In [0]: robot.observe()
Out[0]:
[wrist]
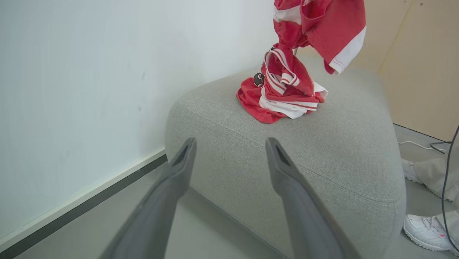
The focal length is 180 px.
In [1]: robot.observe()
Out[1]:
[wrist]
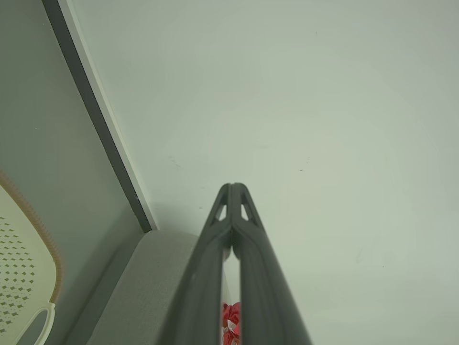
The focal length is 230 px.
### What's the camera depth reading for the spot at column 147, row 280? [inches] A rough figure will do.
24 in.

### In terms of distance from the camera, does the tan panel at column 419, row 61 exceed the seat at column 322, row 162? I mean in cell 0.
Yes.

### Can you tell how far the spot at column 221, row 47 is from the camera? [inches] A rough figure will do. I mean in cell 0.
27 in.

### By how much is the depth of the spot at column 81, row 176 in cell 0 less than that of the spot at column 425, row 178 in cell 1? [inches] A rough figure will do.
4 in.

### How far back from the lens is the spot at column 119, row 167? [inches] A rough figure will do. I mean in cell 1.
27 in.

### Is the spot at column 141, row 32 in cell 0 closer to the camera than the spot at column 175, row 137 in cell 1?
Yes.

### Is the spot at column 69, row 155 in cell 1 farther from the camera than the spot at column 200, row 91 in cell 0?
Yes.

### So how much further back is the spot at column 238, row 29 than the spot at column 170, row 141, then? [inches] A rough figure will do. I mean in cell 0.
11 in.

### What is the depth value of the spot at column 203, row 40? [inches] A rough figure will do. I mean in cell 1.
20 in.

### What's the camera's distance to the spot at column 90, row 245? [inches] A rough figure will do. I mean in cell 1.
25 in.

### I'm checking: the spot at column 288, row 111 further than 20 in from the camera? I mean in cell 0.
No.

